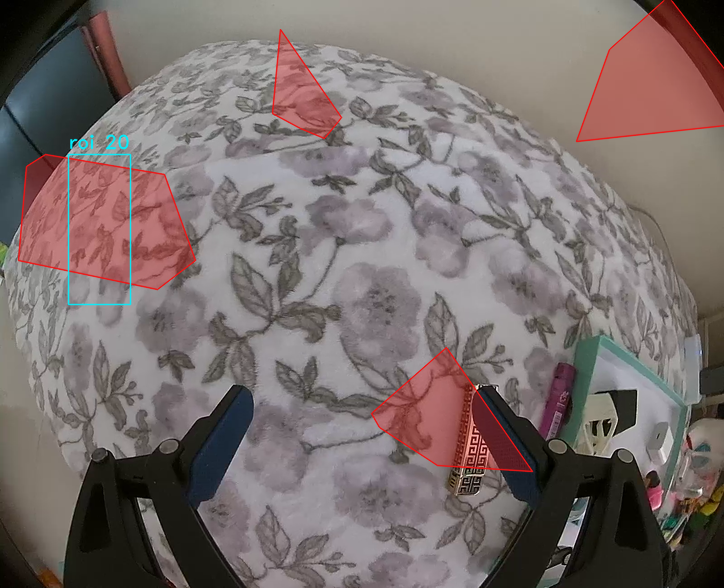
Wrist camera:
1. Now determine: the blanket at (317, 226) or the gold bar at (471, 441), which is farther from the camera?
Of the two, the blanket at (317, 226) and the gold bar at (471, 441), the farther is the blanket.
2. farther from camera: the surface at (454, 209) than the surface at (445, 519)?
yes
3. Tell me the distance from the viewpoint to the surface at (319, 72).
The image puts the surface at (319, 72) at a depth of 0.287 m.
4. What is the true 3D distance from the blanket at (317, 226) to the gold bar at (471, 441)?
The 3D distance between the blanket at (317, 226) and the gold bar at (471, 441) comes to 0.196 m.
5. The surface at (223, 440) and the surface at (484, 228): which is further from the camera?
Of the two, the surface at (223, 440) and the surface at (484, 228), the farther is the surface at (484, 228).
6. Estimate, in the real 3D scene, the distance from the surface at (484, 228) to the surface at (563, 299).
The estimated distance from the surface at (563, 299) to the surface at (484, 228) is 0.096 m.
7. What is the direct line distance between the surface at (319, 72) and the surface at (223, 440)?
The distance separating the surface at (319, 72) and the surface at (223, 440) is roughly 0.438 m.
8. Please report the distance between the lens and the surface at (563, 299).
The depth of the surface at (563, 299) is 0.199 m.
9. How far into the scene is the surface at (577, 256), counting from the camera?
The distance between the lens and the surface at (577, 256) is 0.226 m.
